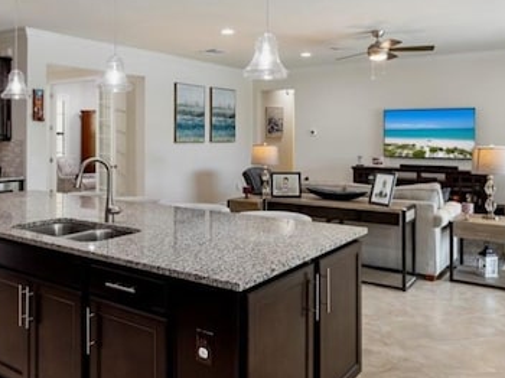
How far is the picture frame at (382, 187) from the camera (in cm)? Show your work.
Opposite edges: (386, 172), (380, 205)
Actual size ≈ 29.8 cm
Size in the image = √((386 - 380)² + (205 - 172)²) = 34 px
Focal length ≈ 500 px
Distance = focal length × actual size / size in the image = 500 × 29.8 / 34 = 438.2 cm
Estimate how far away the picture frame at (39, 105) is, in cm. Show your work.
Opposite edges: (37, 88), (38, 121)
Actual size ≈ 38.7 cm
Size in the image = √((38 - 37)² + (121 - 88)²) = 33 px
Distance = focal length × actual size / size in the image = 500 × 38.7 / 33 = 586.4 cm
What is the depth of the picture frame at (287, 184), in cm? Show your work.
Opposite edges: (270, 184), (301, 184)
Actual size ≈ 30.6 cm
Size in the image = 301 - 270 = 31 px
Distance = focal length × actual size / size in the image = 500 × 30.6 / 31 = 493.5 cm
